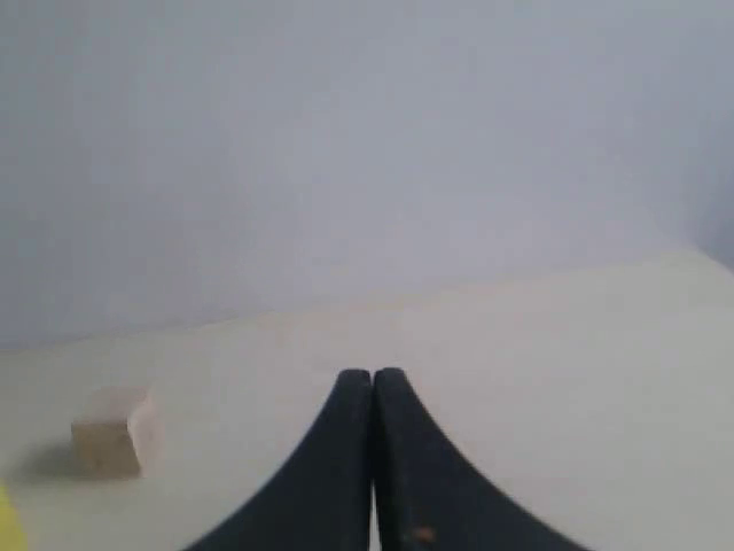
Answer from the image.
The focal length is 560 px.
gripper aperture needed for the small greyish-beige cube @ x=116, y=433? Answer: approximately 7.2 cm
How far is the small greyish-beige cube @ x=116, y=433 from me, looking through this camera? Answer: approximately 45.9 cm
